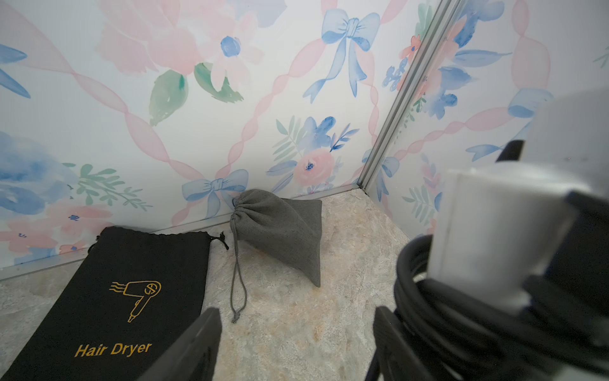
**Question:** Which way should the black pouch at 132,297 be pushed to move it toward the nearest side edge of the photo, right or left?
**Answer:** left

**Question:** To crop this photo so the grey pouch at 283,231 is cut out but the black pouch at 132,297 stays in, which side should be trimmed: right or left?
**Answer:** right

